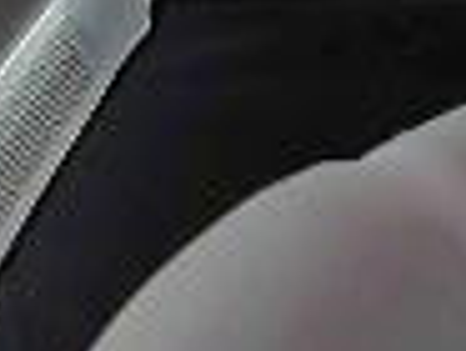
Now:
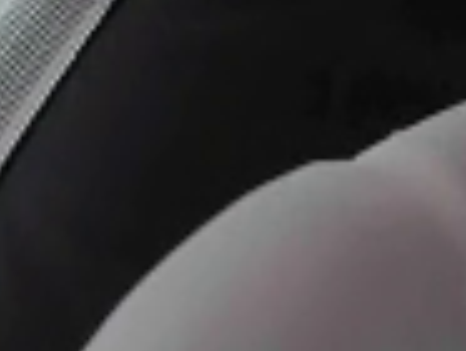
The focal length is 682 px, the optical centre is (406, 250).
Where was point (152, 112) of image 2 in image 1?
[158, 183]
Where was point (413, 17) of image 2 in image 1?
[410, 74]
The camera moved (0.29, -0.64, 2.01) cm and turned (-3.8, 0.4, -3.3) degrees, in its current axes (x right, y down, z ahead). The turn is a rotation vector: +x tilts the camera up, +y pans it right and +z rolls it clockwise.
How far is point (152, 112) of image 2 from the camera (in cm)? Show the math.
Same point in image 1: (158, 183)
Lens distortion: too large to triangulate
Depth by eye ≈ 132.3 cm
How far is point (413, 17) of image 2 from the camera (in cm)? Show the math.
Same point in image 1: (410, 74)
Lens distortion: too large to triangulate
Depth by eye ≈ 113.5 cm
